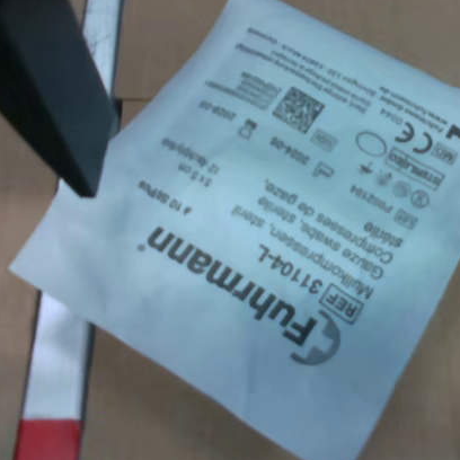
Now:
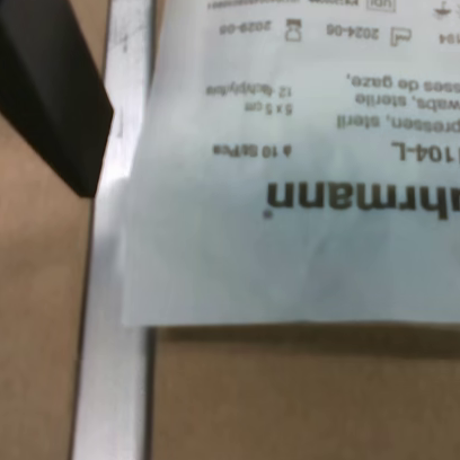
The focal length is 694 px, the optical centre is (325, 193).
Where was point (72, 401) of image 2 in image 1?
[31, 326]
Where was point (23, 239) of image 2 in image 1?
[0, 200]
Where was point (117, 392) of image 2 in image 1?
[67, 321]
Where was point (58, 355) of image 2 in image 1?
[22, 291]
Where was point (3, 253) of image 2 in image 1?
out of view
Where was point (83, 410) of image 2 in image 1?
[40, 333]
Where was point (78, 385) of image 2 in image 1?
[37, 314]
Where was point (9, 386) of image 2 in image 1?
out of view
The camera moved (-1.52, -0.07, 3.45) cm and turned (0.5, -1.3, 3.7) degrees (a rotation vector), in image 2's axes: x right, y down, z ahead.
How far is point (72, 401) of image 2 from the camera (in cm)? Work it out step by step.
Same point in image 1: (31, 326)
Lens distortion: small
With the camera's turn undone = (31, 326) rotated by (-0.5, 1.3, -3.7) degrees = (58, 349)
Shift in y = 349 - 401 = -52 px
Pixels from centre = 349 - 193 = 156 px
Depth = (focal length · move down - pixels from centre · move ahead) / shift = (694 · (-0.07) - 156 · 3.45) / (-52) = (-48.58 - 538.2) / (-52) = -586.78 / (-52) = 11.3 cm
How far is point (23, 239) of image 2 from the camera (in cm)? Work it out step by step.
Same point in image 1: (0, 200)
Lens distortion: small
With the camera's turn undone = (0, 200) rotated by (-0.5, 1.3, -3.7) degrees = (20, 226)
Shift in y = 226 - 239 = -13 px
Pixels from centre = 226 - 193 = 33 px
Depth = (focal length · move down - pixels from centre · move ahead) / shift = (694 · (-0.07) - 33 · 3.45) / (-13) = (-48.58 - 113.85) / (-13) = -162.43 / (-13) = 12.5 cm
